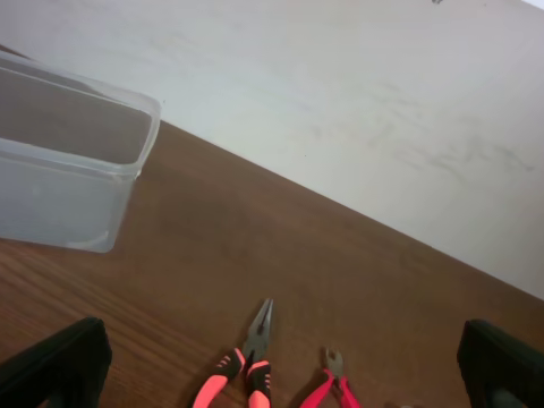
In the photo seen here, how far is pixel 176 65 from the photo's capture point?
618mm

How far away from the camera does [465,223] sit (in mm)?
594

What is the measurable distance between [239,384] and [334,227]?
0.315 m

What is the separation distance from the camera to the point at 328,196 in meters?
0.636

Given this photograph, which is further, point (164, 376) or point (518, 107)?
point (518, 107)

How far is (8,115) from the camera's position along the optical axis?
42.1cm

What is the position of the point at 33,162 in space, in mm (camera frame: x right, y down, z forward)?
(-172, -30, 269)

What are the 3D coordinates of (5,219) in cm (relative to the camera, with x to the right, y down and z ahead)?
(-21.5, 1.2, 30.1)

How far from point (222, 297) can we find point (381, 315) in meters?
0.185

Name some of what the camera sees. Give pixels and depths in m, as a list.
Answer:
- pliers [247, 363]: 0.286 m

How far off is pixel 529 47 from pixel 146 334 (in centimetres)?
58.0

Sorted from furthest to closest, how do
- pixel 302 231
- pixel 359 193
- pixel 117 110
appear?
pixel 359 193 > pixel 302 231 > pixel 117 110

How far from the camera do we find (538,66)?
1.601 ft

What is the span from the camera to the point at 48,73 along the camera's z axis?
1.337 feet

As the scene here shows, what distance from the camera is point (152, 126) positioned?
1.214 feet

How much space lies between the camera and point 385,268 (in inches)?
19.78

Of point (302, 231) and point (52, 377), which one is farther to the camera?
point (302, 231)

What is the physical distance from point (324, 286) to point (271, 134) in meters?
0.300
